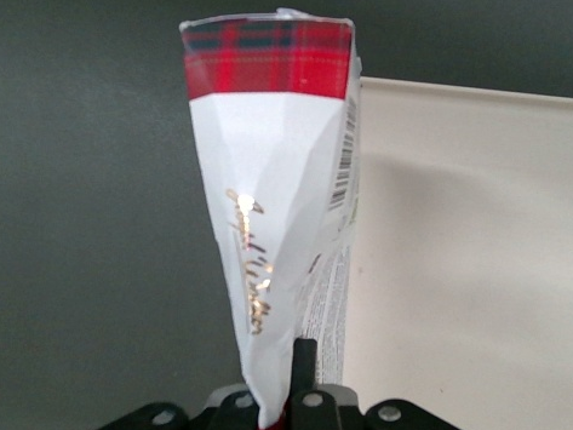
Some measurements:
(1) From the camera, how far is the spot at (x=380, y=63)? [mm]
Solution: Approx. 318 millimeters
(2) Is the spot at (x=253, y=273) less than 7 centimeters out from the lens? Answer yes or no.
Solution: No
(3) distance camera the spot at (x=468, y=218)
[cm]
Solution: Approx. 31.2 centimeters
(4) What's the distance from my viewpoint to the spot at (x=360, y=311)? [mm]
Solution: Approx. 324 millimeters
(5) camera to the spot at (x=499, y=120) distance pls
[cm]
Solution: Approx. 30.7 centimeters
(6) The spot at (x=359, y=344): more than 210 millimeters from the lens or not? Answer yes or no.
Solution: Yes
